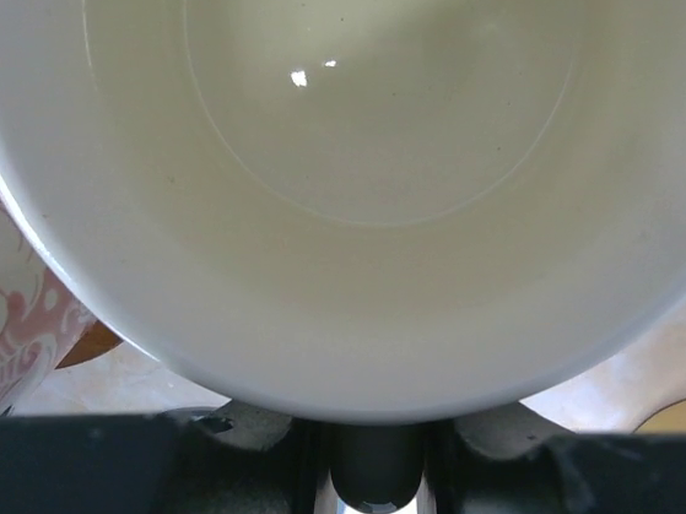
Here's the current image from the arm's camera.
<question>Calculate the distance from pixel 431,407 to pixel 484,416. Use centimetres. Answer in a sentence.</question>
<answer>The distance of pixel 431,407 from pixel 484,416 is about 0.9 cm.</answer>
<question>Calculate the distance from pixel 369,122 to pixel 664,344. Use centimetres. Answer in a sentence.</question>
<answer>The distance of pixel 369,122 from pixel 664,344 is about 11.8 cm.</answer>
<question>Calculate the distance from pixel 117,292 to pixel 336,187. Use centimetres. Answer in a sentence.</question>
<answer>The distance of pixel 117,292 from pixel 336,187 is about 5.9 cm.</answer>
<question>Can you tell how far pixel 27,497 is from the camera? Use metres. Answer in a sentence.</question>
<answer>Pixel 27,497 appears at a camera distance of 0.032 m.</answer>
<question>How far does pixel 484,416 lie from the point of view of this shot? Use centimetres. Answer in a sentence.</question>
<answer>In this image, the depth of pixel 484,416 is roughly 7.7 cm.</answer>
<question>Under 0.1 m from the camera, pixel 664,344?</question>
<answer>nope</answer>
